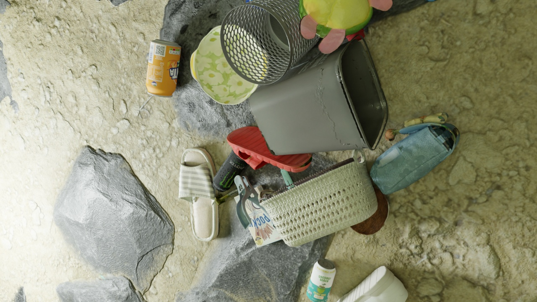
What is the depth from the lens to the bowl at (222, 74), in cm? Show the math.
Opposite edges: (202, 39), (241, 102)
Actual size across the line of sight ≈ 18.5 cm
Size in the image = √((241 − 202)² + (102 − 39)²) = 74 px
Focal length ≈ 380 px
Depth = focal length × actual size ÷ size in the image = 380 × 18.5 ÷ 74 = 95.0 cm
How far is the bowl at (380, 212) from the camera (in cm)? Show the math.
Opposite edges: (379, 188), (356, 232)
Actual size across the line of sight ≈ 11.3 cm
Size in the image = √((379 − 356)² + (232 − 188)²) = 50 px
Depth = focal length × actual size ÷ size in the image = 380 × 11.3 ÷ 50 = 85.9 cm
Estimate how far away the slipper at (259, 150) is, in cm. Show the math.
Opposite edges: (229, 133), (303, 170)
Actual size across the line of sight ≈ 19.8 cm
Size in the image = √((303 − 229)² + (170 − 133)²) = 83 px
Depth = focal length × actual size ÷ size in the image = 380 × 19.8 ÷ 83 = 90.7 cm
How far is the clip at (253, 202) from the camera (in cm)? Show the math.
Opposite edges: (237, 175), (246, 228)
Actual size across the line of sight ≈ 13.4 cm
Size in the image = √((246 − 237)² + (228 − 175)²) = 54 px
Depth = focal length × actual size ÷ size in the image = 380 × 13.4 ÷ 54 = 94.3 cm
